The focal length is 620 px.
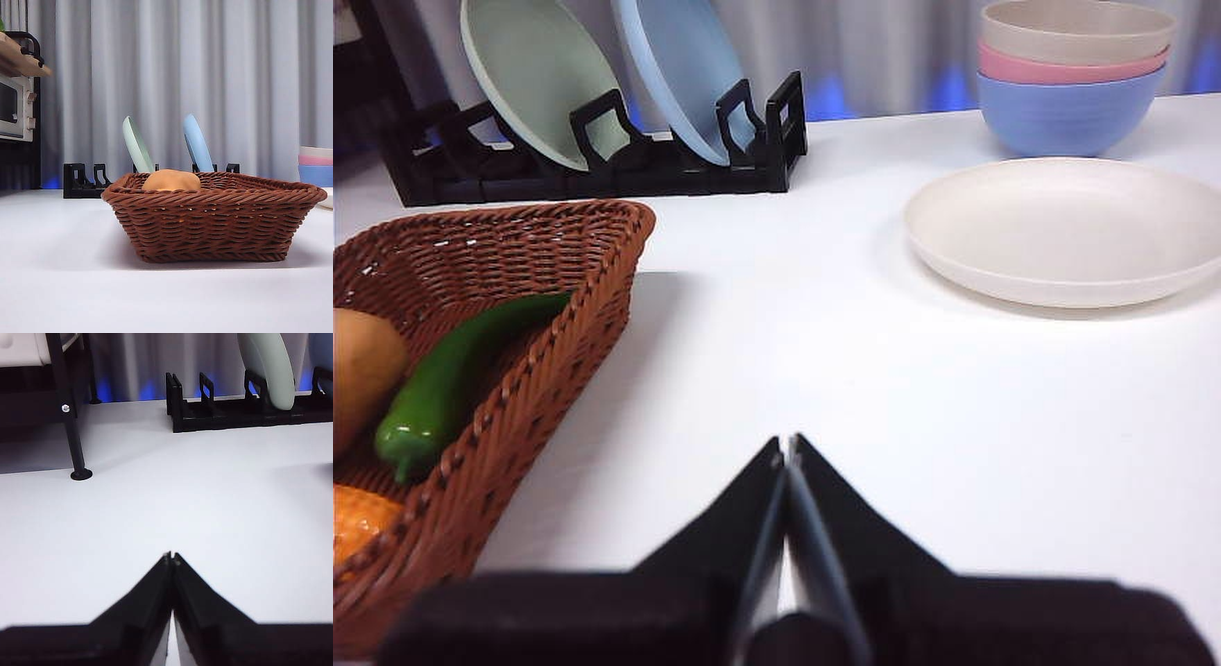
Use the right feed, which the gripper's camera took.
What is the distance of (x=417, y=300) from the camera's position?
1.351 feet

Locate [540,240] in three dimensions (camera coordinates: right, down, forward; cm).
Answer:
(-16.1, -6.0, 40.8)

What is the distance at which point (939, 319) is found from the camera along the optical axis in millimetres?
366

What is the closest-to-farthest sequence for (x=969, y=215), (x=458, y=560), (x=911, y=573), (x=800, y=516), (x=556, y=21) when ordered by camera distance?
(x=911, y=573) → (x=800, y=516) → (x=458, y=560) → (x=969, y=215) → (x=556, y=21)

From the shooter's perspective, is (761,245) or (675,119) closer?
(761,245)

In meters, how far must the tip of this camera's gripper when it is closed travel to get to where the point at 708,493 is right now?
0.159

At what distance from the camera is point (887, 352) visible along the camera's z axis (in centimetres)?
34.5

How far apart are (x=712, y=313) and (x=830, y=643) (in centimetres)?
32.7

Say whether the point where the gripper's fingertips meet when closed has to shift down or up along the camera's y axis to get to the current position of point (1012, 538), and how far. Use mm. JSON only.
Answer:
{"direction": "down", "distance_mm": 48}

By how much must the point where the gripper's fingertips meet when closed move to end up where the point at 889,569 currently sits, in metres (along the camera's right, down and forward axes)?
(0.012, 0.000, -0.044)

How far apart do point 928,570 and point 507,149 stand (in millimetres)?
778

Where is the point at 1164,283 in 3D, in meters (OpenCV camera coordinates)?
(0.197, -0.025, 0.328)

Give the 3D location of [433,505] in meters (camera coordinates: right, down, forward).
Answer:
(-0.112, 0.055, 0.199)

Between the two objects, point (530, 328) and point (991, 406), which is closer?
point (991, 406)

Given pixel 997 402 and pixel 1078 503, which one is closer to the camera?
pixel 1078 503

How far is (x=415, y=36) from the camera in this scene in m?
0.795

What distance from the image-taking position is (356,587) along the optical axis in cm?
17.4

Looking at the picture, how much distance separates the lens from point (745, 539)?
0.283 ft

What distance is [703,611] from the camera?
53 mm

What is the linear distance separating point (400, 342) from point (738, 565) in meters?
0.289

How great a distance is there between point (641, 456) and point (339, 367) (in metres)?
0.135

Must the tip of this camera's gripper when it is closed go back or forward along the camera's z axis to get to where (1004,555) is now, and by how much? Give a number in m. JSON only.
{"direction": "forward", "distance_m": 0.107}

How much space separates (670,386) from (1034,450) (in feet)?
0.608

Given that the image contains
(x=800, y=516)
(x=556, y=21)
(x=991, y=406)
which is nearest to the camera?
(x=800, y=516)

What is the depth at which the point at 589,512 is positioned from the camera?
0.271 metres

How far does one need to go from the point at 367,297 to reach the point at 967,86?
64.8 centimetres

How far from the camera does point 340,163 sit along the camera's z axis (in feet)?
2.806
